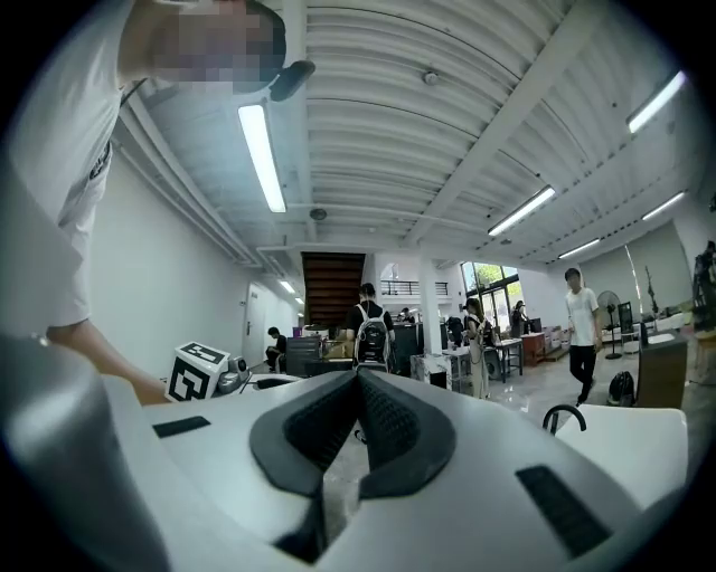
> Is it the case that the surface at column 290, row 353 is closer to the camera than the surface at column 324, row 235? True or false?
True
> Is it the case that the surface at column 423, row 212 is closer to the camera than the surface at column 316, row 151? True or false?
False
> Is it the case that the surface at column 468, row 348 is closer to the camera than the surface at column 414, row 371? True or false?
False
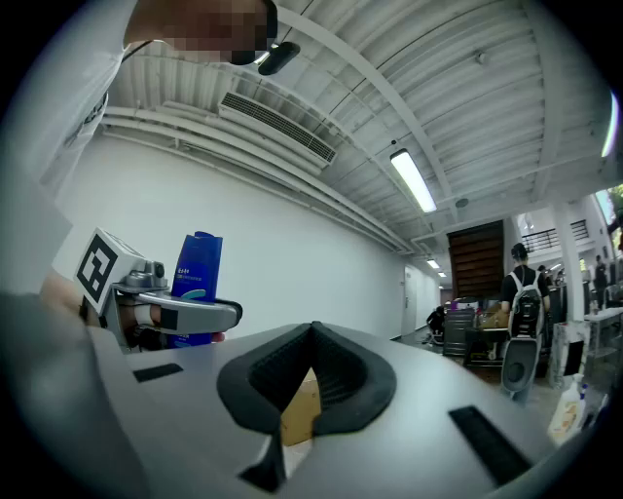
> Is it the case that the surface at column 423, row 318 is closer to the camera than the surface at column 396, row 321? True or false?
False
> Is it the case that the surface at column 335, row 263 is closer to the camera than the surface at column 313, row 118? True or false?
False
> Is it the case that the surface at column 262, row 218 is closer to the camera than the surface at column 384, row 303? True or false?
True
